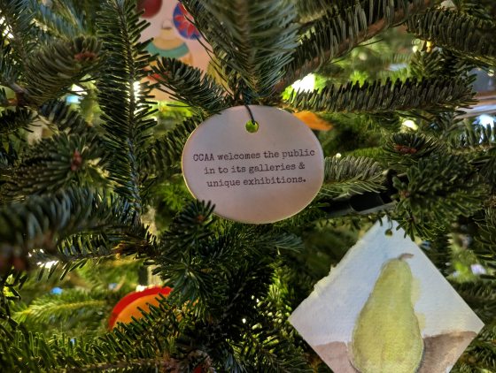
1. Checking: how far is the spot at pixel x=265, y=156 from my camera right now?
0.348 metres.
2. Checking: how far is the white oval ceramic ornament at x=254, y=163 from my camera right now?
0.347 metres.
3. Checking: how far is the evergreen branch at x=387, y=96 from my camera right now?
0.359 metres.
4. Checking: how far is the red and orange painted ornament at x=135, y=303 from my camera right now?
0.440 metres.
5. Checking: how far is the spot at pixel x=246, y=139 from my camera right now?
0.347 metres.
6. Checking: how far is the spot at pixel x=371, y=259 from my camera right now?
0.417 metres.
